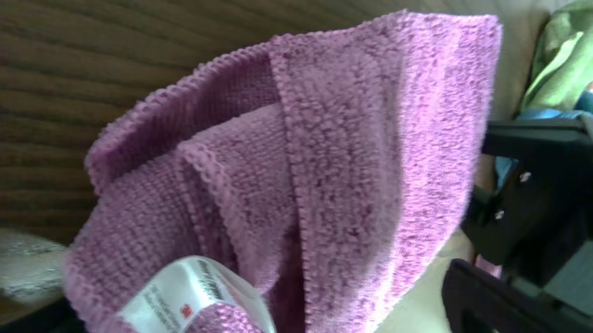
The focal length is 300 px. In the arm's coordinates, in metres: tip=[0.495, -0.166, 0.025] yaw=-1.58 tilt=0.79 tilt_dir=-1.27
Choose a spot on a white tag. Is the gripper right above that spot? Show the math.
White tag: pixel (190, 286)
Where the gripper would land: (295, 273)
Gap right in the image ≈ -0.037 m
Gap up in the image ≈ 0.017 m (measured in the arm's xy plane; from this camera angle, the point appears below the landing spot)
Image right, in the arm's axes = (cos(yaw), sin(yaw)) = (cos(-1.58), sin(-1.58)) = (-0.009, -1.000)
Image up, in the arm's axes = (-sin(yaw), cos(yaw)) = (1.000, -0.009)
Move = gap right · image right + gap up · image up = -0.037 · (-0.009, -1.000) + 0.017 · (1.000, -0.009) = (0.017, 0.037) m
Goal = tip + move = (0.495, -0.166) + (0.017, 0.037) = (0.512, -0.129) m
Distance to move = √(0.017² + 0.037²) = 0.041 m
Lined up (within 0.02 m)? 0.041 ≥ 0.02, so no
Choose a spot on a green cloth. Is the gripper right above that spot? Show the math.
Green cloth: pixel (562, 59)
Where the gripper would land: (295, 273)
Gap right in the image ≈ 0.418 m
Gap up in the image ≈ 0.099 m
Image right, in the arm's axes = (cos(yaw), sin(yaw)) = (cos(-1.58), sin(-1.58)) = (-0.009, -1.000)
Image up, in the arm's axes = (-sin(yaw), cos(yaw)) = (1.000, -0.009)
Move = gap right · image right + gap up · image up = 0.418 · (-0.009, -1.000) + 0.099 · (1.000, -0.009) = (0.095, -0.419) m
Goal = tip + move = (0.495, -0.166) + (0.095, -0.419) = (0.590, -0.585) m
Distance to move = √(0.095² + (-0.419)²) = 0.430 m
Lined up (within 0.02 m)? 0.430 ≥ 0.02, so no
